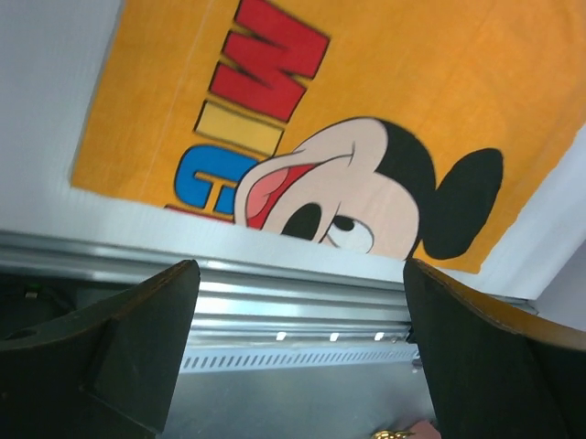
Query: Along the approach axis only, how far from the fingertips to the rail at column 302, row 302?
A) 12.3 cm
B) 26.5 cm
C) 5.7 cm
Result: A
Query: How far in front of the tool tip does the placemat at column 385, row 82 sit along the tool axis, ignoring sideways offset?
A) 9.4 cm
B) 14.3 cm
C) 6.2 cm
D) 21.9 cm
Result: D
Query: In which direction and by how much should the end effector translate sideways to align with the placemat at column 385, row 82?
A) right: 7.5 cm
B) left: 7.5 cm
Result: A
